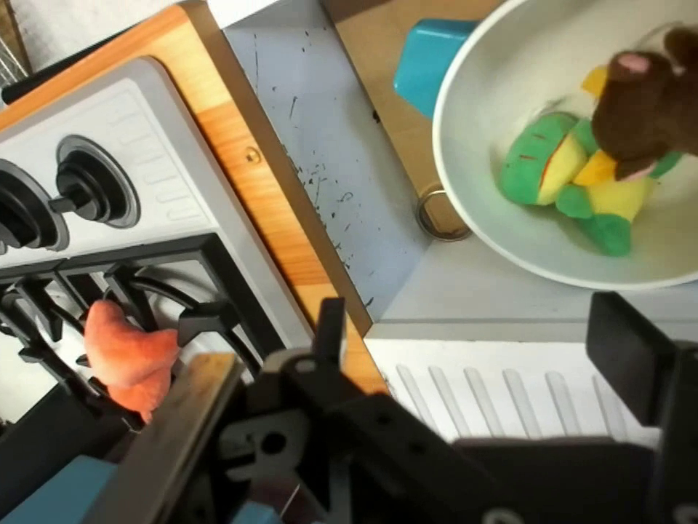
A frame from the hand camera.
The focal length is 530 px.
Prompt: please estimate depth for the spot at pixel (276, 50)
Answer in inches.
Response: Approx. 9.4 in

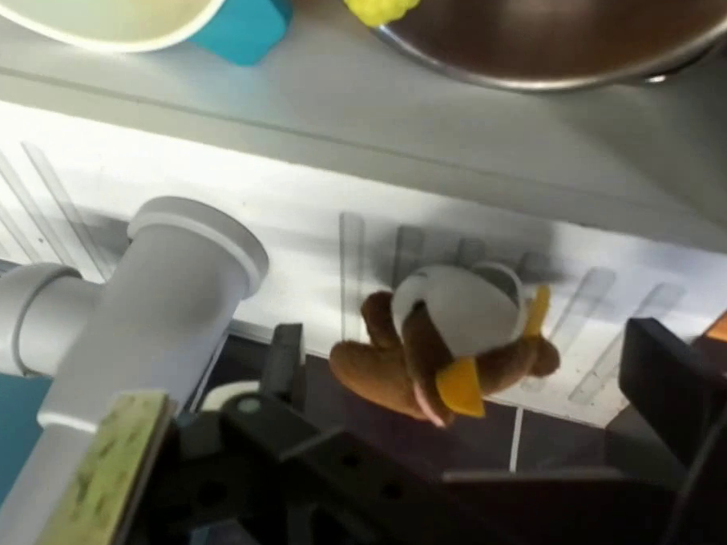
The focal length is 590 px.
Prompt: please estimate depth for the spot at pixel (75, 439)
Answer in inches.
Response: Approx. 6.3 in

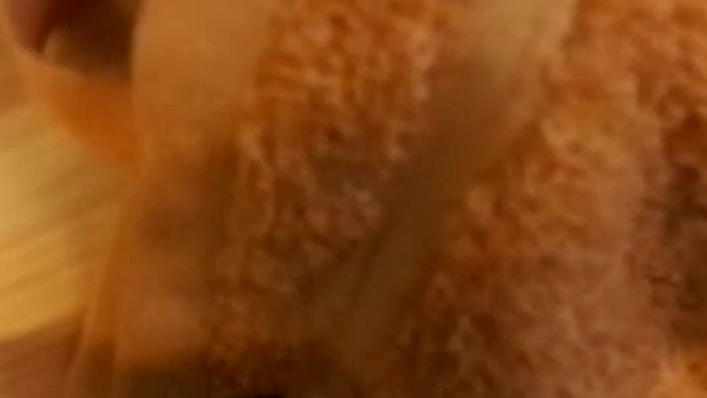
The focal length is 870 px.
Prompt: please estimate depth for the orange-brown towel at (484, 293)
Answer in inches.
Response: Approx. 4.2 in

